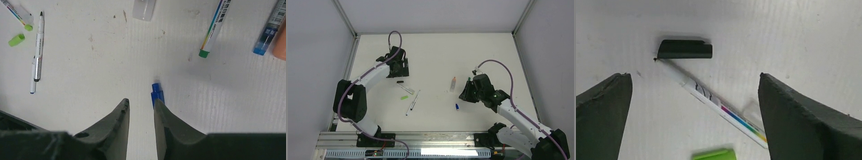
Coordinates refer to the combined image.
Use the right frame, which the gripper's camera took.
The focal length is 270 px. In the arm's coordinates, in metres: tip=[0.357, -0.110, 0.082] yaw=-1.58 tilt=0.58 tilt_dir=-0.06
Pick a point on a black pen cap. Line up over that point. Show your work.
Black pen cap: at (685, 49)
Going straight down, the gripper lands at: (692, 48)
Offset right in the picture ≈ -0.005 m
Offset up in the picture ≈ -0.001 m
Picture right, in the arm's axes = (cos(yaw), sin(yaw)) = (cos(-1.58), sin(-1.58)) = (-0.009, -1.000)
Picture up, in the arm's axes = (-sin(yaw), cos(yaw)) = (1.000, -0.009)
Move = offset right * picture right + offset up * picture up = -0.005 * (-0.009, -1.000) + (-0.001) * (1.000, -0.009) = (-0.001, 0.005) m
Goal = tip + move = (0.357, -0.110) + (-0.001, 0.005) = (0.356, -0.105) m
Length of the move = sqrt((-0.001)^2 + 0.005^2) = 0.005 m
Already lined up (within 0.02 m)? 0.005 < 0.02, so yes
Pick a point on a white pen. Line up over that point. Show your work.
White pen: at (714, 103)
Going straight down, the gripper lands at: (692, 48)
Offset right in the picture ≈ 0.018 m
Offset up in the picture ≈ -0.047 m
Picture right, in the arm's axes = (cos(yaw), sin(yaw)) = (cos(-1.58), sin(-1.58)) = (-0.009, -1.000)
Picture up, in the arm's axes = (-sin(yaw), cos(yaw)) = (1.000, -0.009)
Move = offset right * picture right + offset up * picture up = 0.018 * (-0.009, -1.000) + (-0.047) * (1.000, -0.009) = (-0.047, -0.018) m
Goal = tip + move = (0.357, -0.110) + (-0.047, -0.018) = (0.310, -0.128) m
Length of the move = sqrt((-0.047)^2 + (-0.018)^2) = 0.050 m
Already lined up (within 0.02 m)? 0.050 >= 0.02, so no
